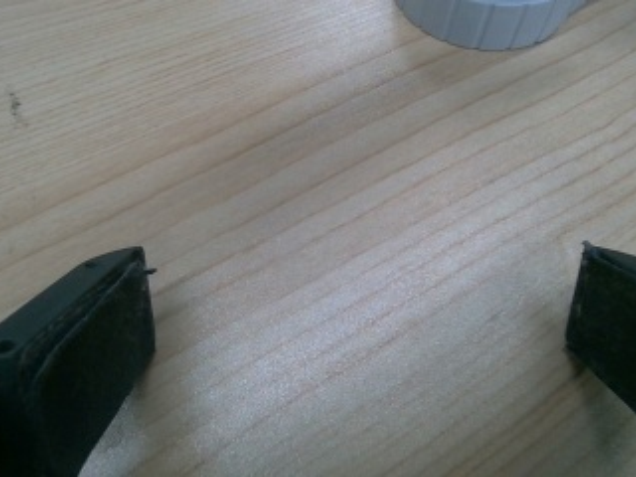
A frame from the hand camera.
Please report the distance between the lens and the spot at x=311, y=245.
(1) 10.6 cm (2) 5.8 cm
1
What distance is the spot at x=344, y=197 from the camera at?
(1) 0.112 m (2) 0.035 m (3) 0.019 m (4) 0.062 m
1
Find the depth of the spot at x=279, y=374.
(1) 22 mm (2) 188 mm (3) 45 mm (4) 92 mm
4
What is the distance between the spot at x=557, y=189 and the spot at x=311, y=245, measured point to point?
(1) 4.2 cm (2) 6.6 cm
2
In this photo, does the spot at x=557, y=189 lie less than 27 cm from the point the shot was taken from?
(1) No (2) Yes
2
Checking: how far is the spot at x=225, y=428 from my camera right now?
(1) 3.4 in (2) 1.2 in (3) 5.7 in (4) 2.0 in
1
